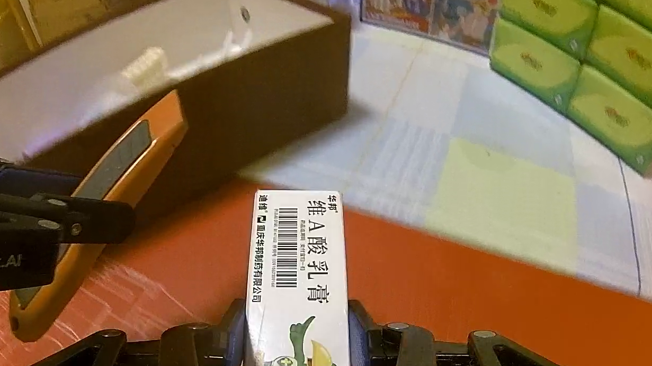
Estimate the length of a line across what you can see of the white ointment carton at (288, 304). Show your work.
True size: about 3.4 cm
Edge pixels: (246, 304), (347, 304)
Size in pixels = 347 - 246 = 101 px
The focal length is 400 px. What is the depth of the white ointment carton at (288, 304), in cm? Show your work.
Distance from the camera = focal length * true size / size in pixels = 400 * 3.4 / 101 = 13.5 cm
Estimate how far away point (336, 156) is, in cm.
37.8
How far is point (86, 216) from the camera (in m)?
0.136
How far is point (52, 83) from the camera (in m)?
0.401
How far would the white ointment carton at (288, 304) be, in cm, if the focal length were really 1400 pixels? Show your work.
Distance from the camera = focal length * true size / size in pixels = 1400 * 3.4 / 101 = 47.1 cm
